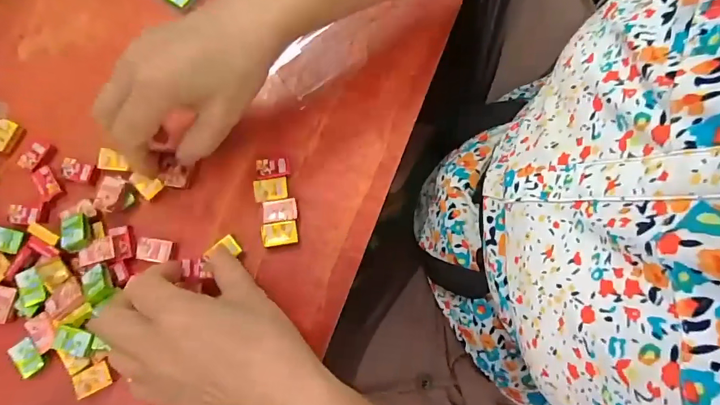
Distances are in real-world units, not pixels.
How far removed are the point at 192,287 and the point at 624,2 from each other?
312 millimetres

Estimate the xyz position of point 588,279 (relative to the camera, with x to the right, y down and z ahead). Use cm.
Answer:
(11.2, 3.8, 20.4)

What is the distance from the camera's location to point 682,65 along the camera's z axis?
0.595 ft

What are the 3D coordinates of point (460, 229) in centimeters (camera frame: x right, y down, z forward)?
(8.6, 2.3, 35.6)

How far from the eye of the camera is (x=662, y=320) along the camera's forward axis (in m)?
0.171

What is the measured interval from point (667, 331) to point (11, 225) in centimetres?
41.0

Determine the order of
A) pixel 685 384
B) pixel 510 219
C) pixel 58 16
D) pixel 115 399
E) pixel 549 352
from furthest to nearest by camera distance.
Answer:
pixel 58 16 > pixel 115 399 > pixel 510 219 > pixel 549 352 > pixel 685 384

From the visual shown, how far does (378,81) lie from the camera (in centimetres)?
34.3

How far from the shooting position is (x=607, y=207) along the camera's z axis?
200mm

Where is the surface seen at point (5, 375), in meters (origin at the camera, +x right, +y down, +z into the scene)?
(-0.250, 0.123, 0.294)

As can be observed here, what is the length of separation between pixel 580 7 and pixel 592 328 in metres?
0.416

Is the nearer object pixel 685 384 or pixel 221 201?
pixel 685 384

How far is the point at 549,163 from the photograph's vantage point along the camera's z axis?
0.238m

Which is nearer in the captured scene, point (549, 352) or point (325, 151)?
point (549, 352)

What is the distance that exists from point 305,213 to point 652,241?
0.717 ft

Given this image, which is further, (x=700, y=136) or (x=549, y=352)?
(x=549, y=352)

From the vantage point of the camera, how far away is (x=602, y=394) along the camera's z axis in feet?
0.616

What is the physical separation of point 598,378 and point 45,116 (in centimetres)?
41.6

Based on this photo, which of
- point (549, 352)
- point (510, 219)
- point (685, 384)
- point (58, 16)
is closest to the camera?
point (685, 384)

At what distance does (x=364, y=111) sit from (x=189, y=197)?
0.154 m

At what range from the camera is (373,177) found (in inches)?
12.83

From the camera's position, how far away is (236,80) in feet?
0.800

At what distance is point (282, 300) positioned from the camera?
0.308 meters
